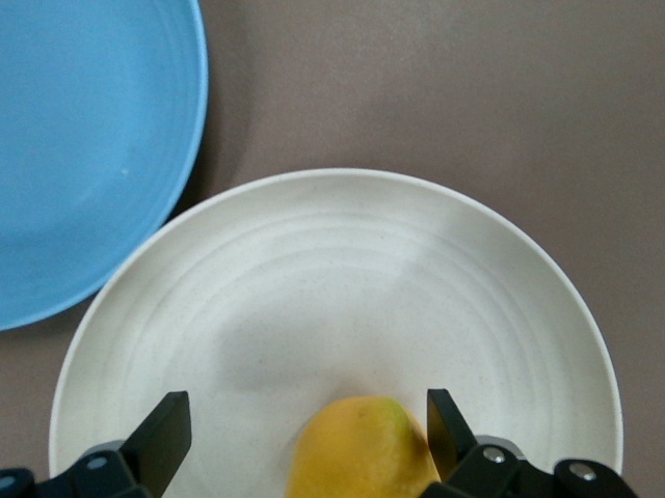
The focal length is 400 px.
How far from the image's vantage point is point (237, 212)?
15.9cm

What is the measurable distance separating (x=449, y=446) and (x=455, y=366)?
0.064 metres

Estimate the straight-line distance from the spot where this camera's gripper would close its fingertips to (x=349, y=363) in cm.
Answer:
2.6

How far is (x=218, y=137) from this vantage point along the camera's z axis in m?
0.180

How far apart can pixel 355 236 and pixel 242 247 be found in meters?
0.048

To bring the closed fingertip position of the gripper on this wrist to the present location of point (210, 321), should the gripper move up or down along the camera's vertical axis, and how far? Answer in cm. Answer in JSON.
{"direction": "up", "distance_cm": 2.9}

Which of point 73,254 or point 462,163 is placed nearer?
point 73,254

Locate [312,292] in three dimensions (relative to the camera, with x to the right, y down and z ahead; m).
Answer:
(-0.010, 0.018, 0.178)

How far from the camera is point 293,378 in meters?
0.182

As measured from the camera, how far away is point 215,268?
171mm

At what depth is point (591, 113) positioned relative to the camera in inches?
7.24

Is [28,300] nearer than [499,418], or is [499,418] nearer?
[28,300]

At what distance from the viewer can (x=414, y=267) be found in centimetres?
17.5

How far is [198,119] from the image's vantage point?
0.505 feet

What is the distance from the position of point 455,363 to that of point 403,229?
2.54 inches

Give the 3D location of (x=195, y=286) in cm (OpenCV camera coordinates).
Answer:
(-5.9, 1.5, 17.1)

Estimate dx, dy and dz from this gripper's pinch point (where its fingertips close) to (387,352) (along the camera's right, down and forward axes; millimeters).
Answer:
(34, -14, 17)

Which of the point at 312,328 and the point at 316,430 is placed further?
the point at 312,328

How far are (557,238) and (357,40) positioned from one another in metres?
0.129

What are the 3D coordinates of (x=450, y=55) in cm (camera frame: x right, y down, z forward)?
(5.2, -8.8, 18.1)

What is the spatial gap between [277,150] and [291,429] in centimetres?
12.8

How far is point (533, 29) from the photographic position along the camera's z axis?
0.180m

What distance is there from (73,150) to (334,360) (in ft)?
0.481

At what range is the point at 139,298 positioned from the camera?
0.162 meters

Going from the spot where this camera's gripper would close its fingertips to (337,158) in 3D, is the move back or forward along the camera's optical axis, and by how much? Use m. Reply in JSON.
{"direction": "forward", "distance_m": 0.020}
